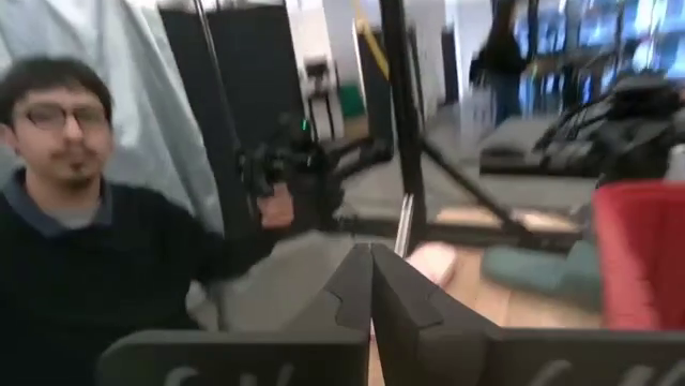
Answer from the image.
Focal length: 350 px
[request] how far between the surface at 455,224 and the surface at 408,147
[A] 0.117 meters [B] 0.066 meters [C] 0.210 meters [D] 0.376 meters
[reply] C
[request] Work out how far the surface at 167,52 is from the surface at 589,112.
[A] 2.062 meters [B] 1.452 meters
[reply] A
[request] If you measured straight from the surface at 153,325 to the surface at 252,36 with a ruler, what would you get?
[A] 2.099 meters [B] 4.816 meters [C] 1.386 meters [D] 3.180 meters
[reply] A
